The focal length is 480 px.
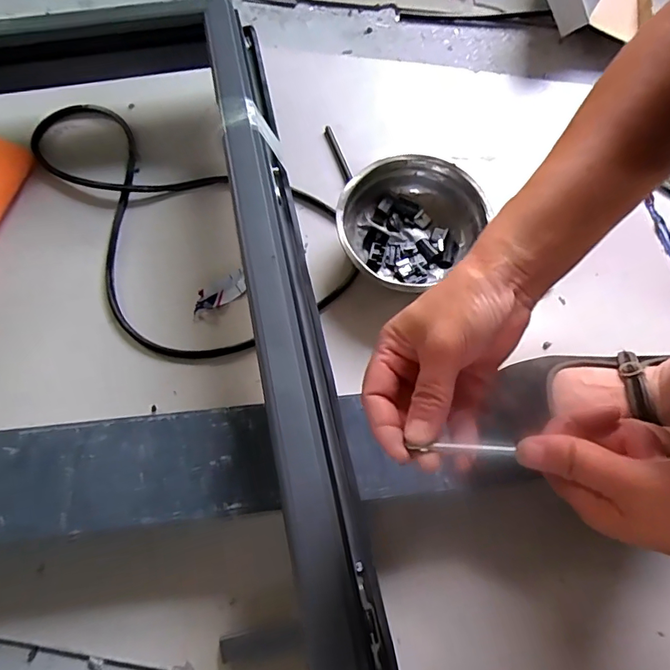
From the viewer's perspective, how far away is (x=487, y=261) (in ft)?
0.921

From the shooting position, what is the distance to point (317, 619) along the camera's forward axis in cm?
35.2

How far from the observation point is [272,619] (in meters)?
0.439

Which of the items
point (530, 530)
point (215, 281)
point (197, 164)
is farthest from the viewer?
point (197, 164)

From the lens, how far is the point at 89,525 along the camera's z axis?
1.362ft

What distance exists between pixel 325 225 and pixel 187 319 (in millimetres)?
215

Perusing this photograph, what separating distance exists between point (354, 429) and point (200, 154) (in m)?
0.449

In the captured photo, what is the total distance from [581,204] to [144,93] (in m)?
0.636

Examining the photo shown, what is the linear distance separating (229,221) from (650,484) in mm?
535

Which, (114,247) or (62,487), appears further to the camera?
(114,247)

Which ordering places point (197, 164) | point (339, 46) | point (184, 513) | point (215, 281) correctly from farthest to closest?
1. point (339, 46)
2. point (197, 164)
3. point (215, 281)
4. point (184, 513)

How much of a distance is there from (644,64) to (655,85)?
0.014 meters

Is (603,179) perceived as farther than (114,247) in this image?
No

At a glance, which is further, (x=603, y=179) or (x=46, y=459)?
(x=46, y=459)

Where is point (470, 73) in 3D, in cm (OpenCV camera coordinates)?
(21.4, -41.4, 75.2)

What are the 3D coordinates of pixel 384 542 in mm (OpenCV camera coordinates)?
(48, 204, 467)

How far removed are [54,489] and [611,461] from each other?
0.442 m

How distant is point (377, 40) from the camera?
0.784 m

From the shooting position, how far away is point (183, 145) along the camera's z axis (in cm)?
66.8

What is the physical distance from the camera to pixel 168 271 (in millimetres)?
578

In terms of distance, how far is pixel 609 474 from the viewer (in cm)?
23.6

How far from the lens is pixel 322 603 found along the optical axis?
0.359 m

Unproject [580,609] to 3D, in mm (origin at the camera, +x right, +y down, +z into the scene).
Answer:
(232, 259, 448)
